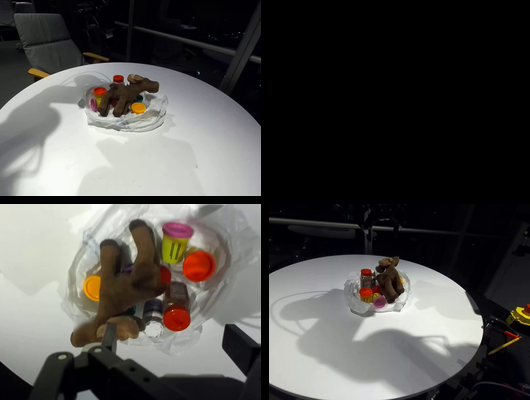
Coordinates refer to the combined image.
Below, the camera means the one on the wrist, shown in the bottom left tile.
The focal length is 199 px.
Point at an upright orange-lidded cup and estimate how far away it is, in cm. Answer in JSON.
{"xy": [198, 265], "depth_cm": 33.2}
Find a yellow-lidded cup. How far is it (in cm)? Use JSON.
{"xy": [92, 287], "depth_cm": 37.8}
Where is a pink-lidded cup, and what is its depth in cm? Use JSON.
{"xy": [175, 243], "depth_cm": 32.3}
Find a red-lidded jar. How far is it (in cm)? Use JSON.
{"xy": [177, 317], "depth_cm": 32.8}
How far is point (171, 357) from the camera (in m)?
0.529
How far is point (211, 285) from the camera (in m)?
0.377
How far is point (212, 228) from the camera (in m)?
0.331
